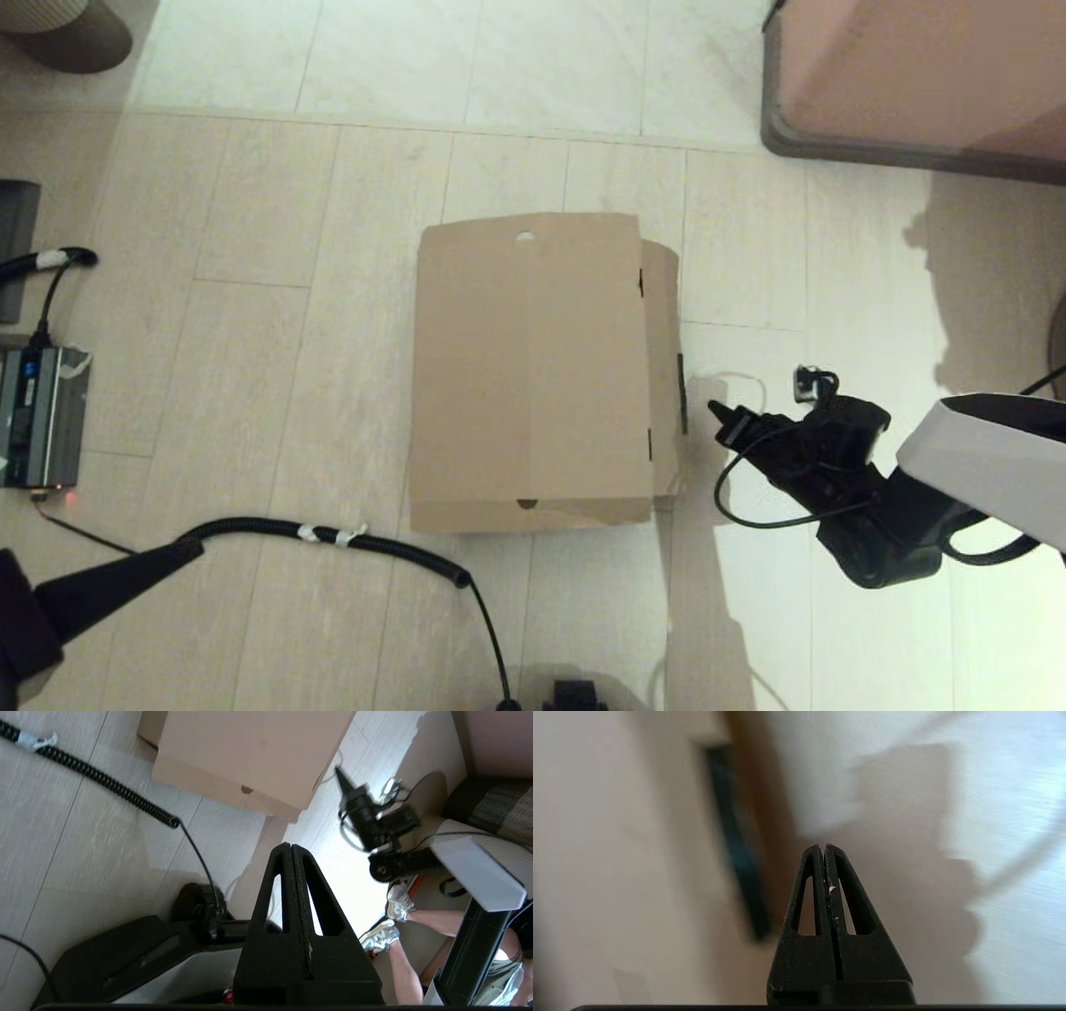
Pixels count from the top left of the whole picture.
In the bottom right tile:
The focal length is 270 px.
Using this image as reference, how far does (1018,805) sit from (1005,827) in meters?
0.014

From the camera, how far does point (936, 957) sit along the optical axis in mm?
207

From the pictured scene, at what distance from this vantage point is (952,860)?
18.8cm

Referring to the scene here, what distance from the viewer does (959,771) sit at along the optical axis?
0.567ft

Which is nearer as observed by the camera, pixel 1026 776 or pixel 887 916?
pixel 1026 776

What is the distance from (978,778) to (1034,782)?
0.029 m

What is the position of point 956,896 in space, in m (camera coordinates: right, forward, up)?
(0.112, 0.192, -0.024)

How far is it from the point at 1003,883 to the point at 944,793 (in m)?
0.070

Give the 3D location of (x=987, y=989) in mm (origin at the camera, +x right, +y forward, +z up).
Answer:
(135, 192, -91)

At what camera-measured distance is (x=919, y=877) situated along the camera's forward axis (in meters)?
0.201

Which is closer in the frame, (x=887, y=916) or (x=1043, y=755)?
(x=1043, y=755)

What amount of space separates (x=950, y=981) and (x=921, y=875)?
3.38 inches

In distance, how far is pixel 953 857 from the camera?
0.615 feet

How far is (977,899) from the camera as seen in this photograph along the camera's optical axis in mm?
184

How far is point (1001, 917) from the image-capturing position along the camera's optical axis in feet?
0.587

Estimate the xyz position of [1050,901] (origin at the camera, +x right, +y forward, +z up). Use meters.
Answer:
(0.153, 0.163, -0.023)

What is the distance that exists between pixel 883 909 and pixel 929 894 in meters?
0.037

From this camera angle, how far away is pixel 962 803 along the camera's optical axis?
177mm

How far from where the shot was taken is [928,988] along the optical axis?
0.215 m

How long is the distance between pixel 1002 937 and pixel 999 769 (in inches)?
4.38
